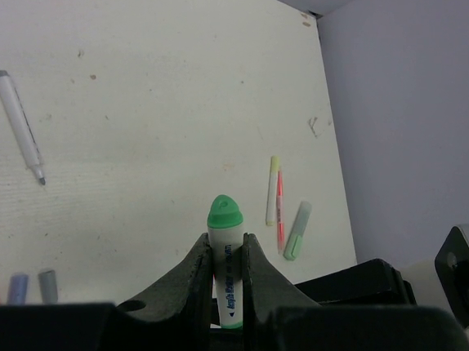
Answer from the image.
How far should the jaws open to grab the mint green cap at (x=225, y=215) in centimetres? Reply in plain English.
That'd be about 1.1 centimetres.

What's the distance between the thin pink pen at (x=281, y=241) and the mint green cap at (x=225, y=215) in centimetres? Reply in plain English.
That's roughly 45.0 centimetres.

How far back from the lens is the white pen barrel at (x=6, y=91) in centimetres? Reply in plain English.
It's 29.6 centimetres away.

